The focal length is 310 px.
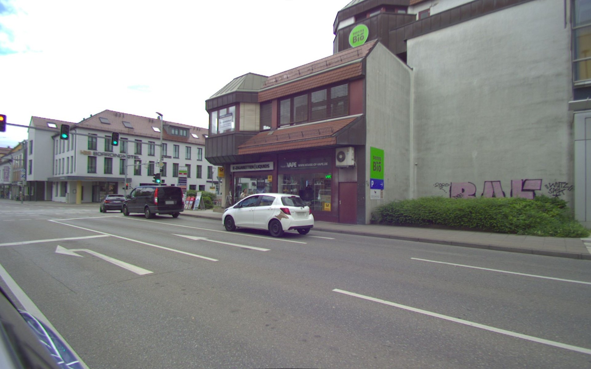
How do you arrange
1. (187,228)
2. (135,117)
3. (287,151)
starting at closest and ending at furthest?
(187,228) → (287,151) → (135,117)

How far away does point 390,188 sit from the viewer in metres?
16.4

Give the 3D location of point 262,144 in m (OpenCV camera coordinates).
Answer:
(-1.62, -2.19, 17.52)

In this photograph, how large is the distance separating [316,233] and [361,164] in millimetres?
4906

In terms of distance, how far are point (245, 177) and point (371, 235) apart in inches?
422

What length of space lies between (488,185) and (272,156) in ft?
38.9

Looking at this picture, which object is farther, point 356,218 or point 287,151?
point 287,151

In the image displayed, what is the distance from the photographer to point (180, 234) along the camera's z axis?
37.4 ft

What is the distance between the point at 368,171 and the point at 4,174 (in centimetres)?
7995

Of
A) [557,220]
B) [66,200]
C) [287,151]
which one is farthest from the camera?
[66,200]

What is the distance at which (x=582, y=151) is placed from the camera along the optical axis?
38.1ft

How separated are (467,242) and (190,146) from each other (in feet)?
173

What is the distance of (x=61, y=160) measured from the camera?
47601 mm

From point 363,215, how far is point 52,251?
11494 millimetres

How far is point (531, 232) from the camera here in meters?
10.7

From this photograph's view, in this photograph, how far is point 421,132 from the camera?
18547mm

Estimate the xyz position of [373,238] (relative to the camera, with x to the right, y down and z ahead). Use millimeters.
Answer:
(3008, 1948, 11185)

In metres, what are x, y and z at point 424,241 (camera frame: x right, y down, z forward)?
(4.37, 1.86, 10.07)

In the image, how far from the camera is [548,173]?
14578mm

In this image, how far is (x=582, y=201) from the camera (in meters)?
11.6

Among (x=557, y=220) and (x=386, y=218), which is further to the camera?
(x=386, y=218)

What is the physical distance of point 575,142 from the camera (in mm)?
14010
